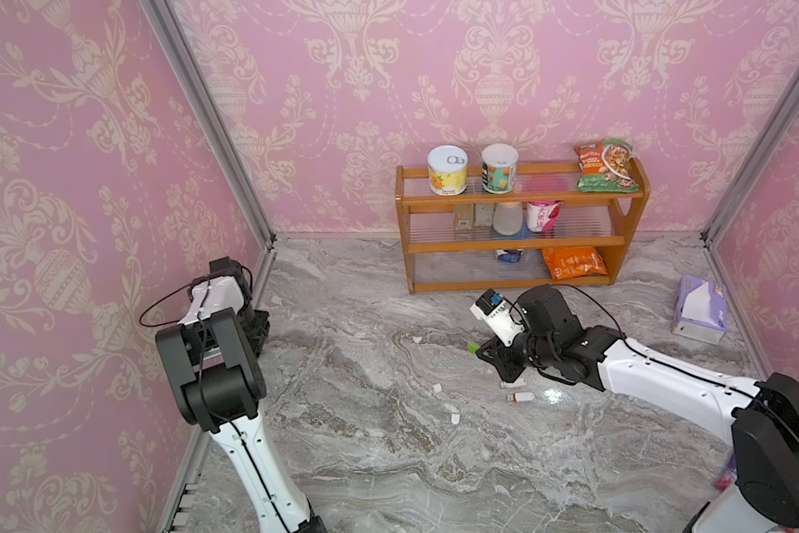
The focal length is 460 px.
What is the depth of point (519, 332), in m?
0.78
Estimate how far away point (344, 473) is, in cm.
85.4
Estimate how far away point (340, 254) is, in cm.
119.7
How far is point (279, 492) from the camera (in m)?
0.63
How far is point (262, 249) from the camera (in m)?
1.27
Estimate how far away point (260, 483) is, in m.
0.62
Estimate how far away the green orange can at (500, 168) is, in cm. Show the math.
Actual size ≈ 9.6 cm
Edges: (500, 142), (500, 194)
Size in the image = 194 − 142 = 52 px
Distance = focal length × actual size ÷ size in the image = 460 × 9.6 ÷ 52 = 84.9 cm
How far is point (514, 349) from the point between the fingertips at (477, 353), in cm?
11.6
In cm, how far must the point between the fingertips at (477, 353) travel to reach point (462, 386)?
13.8
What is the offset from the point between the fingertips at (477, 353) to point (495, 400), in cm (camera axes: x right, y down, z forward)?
3.8, 11.0, 8.8
